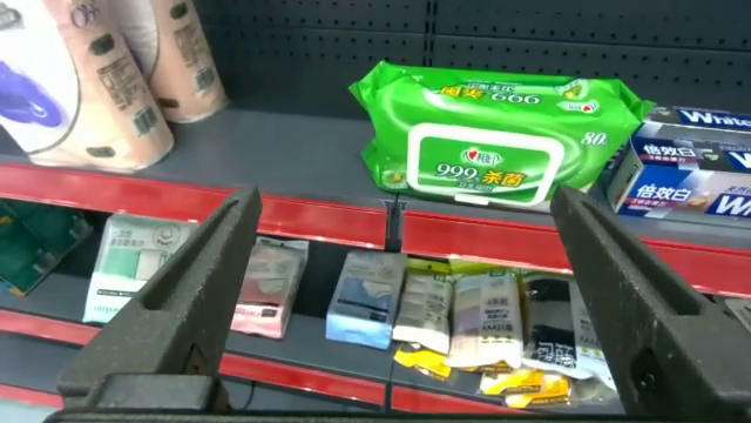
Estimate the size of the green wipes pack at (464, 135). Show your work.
Physical size ≈ 17.6 cm
Edges: (376, 128), (617, 148)
Size in the image = √((617 - 376)² + (148 - 128)²) = 242 px
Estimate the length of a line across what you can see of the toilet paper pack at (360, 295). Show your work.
Physical size ≈ 11.5 cm
Edges: (335, 290), (397, 303)
Size in the image = √((397 - 335)² + (303 - 290)²) = 63 px
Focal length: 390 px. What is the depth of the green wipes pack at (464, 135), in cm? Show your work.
Distance from the camera = focal length · physical size / size in the image = 390 · 17.6 / 242 = 28.4 cm
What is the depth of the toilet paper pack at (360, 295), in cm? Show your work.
Distance from the camera = focal length · physical size / size in the image = 390 · 11.5 / 63 = 71.2 cm
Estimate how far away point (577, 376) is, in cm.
54.6
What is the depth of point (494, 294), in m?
0.662
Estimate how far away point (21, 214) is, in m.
0.754
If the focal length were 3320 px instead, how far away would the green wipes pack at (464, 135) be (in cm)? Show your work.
Distance from the camera = focal length · physical size / size in the image = 3320 · 17.6 / 242 = 241.5 cm
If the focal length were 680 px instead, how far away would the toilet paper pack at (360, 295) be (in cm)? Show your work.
Distance from the camera = focal length · physical size / size in the image = 680 · 11.5 / 63 = 124.1 cm
